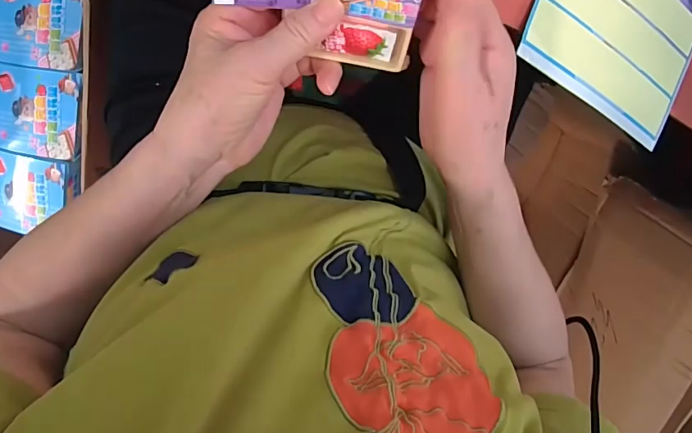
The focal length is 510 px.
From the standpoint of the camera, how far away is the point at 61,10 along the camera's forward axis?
1.974ft

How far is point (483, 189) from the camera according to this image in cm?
30.1

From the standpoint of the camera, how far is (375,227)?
12.59 inches

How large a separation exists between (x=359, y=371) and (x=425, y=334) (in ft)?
0.162

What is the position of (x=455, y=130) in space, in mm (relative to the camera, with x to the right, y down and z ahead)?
(62, -47, 275)

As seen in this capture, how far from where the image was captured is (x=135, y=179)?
0.877 feet

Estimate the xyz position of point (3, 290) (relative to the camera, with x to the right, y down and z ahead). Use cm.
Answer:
(-22.8, 5.6, 28.2)

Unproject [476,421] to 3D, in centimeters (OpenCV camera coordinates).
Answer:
(6.8, 10.1, 23.1)

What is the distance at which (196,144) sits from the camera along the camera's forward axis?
26.3 centimetres

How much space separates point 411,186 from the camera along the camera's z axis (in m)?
0.375

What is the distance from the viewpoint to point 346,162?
364 mm

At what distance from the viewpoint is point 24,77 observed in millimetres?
637

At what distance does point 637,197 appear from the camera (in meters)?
0.727
